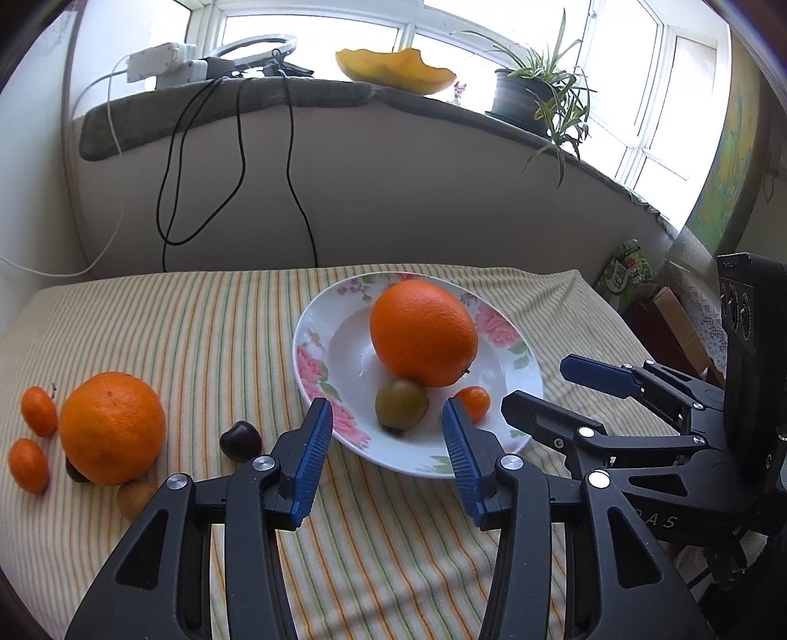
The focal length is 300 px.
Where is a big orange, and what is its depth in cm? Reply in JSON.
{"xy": [424, 336], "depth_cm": 17.5}
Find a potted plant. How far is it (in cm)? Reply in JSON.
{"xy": [556, 112], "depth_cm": 30.8}
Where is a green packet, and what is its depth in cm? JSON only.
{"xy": [627, 283], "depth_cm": 62.1}
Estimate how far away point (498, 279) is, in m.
0.35
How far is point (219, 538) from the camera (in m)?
0.11
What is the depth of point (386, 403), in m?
0.17
